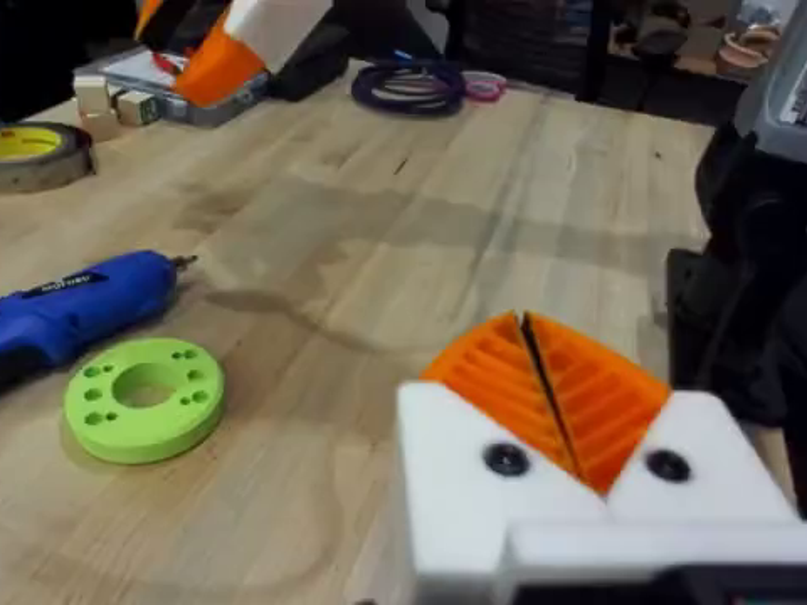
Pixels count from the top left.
The estimated distance from the tape roll at (17, 158) to the lime-green disc at (133, 429) is 13.9 inches.
Seen from the camera, of the lime-green disc at (133, 429) and the tape roll at (17, 158) the further one is the tape roll.
Measured across, the lime-green disc at (133, 429) comes to 3.4 inches.
